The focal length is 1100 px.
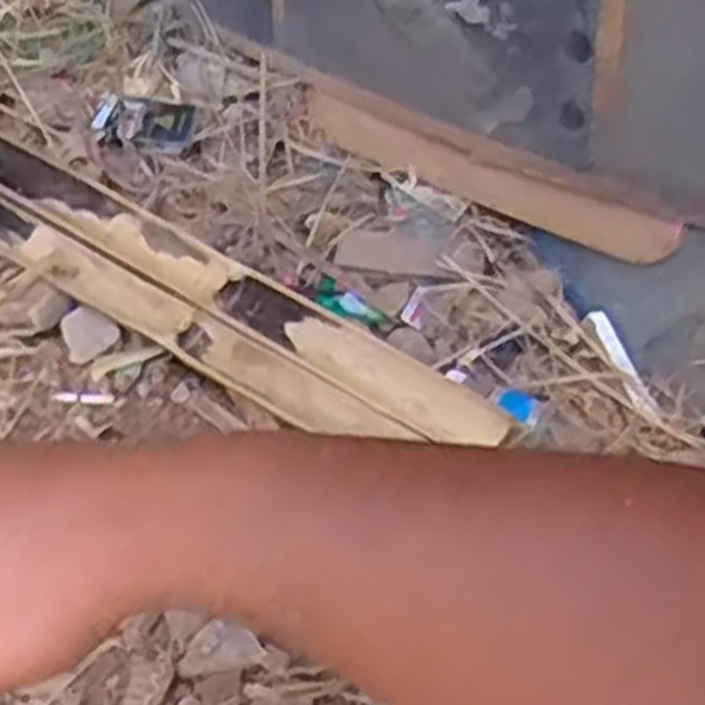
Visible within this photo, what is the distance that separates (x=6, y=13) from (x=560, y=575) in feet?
3.956

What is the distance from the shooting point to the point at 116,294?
1.027m

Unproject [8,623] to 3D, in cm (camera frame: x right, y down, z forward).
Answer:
(-10.4, 8.2, 33.6)

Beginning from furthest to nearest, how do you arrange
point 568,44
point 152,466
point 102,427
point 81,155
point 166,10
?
point 166,10 → point 81,155 → point 102,427 → point 568,44 → point 152,466

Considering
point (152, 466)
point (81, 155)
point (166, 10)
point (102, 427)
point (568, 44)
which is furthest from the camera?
point (166, 10)

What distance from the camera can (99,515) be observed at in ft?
1.102

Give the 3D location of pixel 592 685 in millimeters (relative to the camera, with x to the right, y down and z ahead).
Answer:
(66, 91, 310)

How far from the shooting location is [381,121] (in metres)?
1.145

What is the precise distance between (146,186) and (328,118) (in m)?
0.213

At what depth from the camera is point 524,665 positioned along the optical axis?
0.316 metres

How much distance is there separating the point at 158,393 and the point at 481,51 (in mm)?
427

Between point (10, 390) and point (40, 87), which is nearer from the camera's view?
point (10, 390)

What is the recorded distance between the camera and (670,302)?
1.037 m

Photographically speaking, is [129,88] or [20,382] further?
[129,88]

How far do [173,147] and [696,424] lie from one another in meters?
0.605

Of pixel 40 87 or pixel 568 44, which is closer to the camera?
pixel 568 44

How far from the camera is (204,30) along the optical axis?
50.28 inches

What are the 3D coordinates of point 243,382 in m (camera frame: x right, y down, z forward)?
(-0.097, 0.026, 0.974)

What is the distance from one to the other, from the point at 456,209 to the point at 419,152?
0.078 meters

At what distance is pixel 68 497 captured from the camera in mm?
339

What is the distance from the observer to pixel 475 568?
1.036 ft

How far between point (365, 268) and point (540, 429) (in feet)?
0.805

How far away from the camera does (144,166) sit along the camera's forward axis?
45.88 inches
